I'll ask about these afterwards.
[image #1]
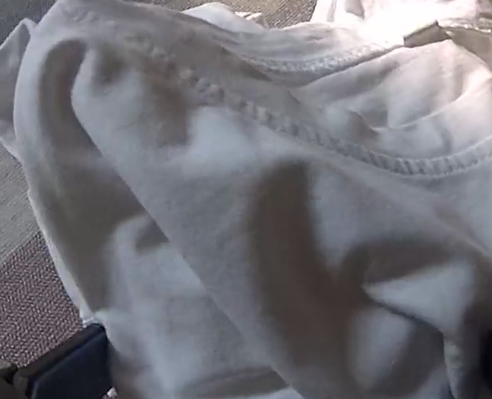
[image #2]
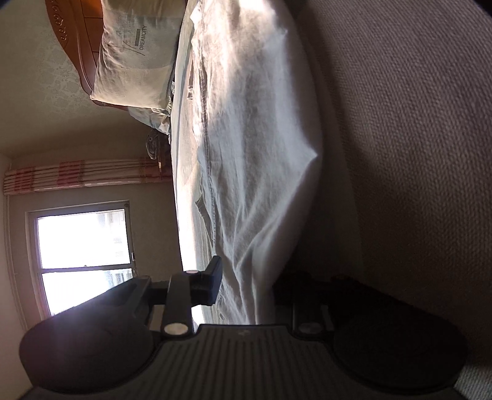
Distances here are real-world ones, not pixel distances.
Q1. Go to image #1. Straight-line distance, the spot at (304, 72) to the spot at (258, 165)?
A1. 4.5 cm

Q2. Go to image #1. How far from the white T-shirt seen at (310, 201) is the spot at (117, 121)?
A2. 4.5 cm

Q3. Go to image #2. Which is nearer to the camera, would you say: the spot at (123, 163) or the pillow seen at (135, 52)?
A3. the pillow seen at (135, 52)

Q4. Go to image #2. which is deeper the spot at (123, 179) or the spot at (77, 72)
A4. the spot at (123, 179)

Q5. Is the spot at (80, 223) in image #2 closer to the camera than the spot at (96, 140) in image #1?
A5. nope

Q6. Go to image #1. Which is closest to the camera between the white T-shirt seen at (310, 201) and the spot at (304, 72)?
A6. the white T-shirt seen at (310, 201)

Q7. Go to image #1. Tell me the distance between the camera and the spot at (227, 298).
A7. 11.3 cm

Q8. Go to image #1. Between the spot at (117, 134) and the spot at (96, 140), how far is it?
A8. 0.5 cm

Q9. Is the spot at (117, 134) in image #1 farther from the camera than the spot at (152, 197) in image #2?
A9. nope

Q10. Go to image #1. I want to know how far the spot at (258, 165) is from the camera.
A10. 11.6 cm

